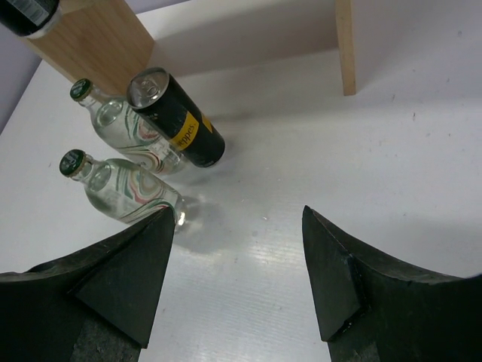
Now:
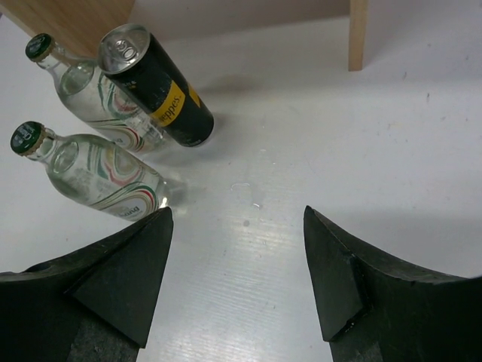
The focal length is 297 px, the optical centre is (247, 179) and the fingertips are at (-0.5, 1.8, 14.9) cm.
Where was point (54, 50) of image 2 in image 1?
[92, 91]
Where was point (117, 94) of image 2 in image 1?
[141, 124]
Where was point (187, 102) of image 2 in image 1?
[200, 129]
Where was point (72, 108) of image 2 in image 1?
[104, 137]
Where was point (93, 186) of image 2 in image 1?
[120, 205]
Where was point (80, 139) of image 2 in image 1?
[112, 163]
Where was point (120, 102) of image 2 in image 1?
[144, 130]
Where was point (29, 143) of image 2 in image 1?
[74, 167]
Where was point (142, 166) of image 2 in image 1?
[163, 185]
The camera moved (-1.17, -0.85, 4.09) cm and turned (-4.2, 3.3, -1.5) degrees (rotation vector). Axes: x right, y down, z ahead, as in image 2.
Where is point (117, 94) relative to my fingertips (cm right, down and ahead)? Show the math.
Same point in image 1: (141, 124)
Lens distortion: small
With the camera's turn undone = (141, 124) rotated by (4.2, -3.3, 1.5) degrees = (121, 96)
Parallax in x = 121 - 117 = 4 px, too small to triangulate
Estimated depth ≈ 30.3 cm
Right of the camera = (x - centre x) * depth / focal length = (117 - 247) * 30.3 / 297 = -13.3 cm
Down from the camera = (y - centre y) * depth / focal length = (94 - 179) * 30.3 / 297 = -8.7 cm
From the fingertips = (right, down, depth) - fingertips = (-13.3, -8.7, 30.3) - (-0.5, 1.8, 14.9) = (-12.8, -10.5, 15.4) cm
Would the fingertips close on that exact spot? no
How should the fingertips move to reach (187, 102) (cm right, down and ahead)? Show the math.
Same point in image 1: (200, 129)
Lens distortion: small
With the camera's turn undone = (200, 129) rotated by (4.2, -3.3, 1.5) degrees = (183, 104)
Parallax in x = 183 - 187 = -4 px, too small to triangulate
Estimated depth ≈ 30.8 cm
Right of the camera = (x - centre x) * depth / focal length = (187 - 247) * 30.8 / 297 = -6.2 cm
Down from the camera = (y - centre y) * depth / focal length = (102 - 179) * 30.8 / 297 = -8.0 cm
From the fingertips = (right, down, depth) - fingertips = (-6.2, -8.0, 30.8) - (-0.5, 1.8, 14.9) = (-5.7, -9.8, 15.9) cm
Would the fingertips close on that exact spot? no
